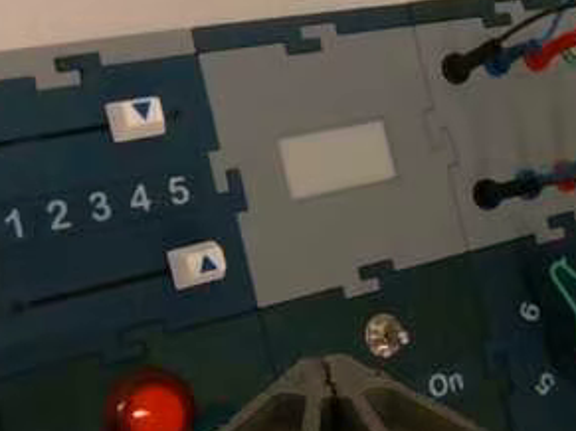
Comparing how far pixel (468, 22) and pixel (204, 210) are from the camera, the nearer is pixel (204, 210).
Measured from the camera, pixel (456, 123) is 374 millimeters away.
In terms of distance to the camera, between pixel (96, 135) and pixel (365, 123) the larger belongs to pixel (365, 123).
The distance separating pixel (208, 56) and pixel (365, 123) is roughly 71 millimeters.
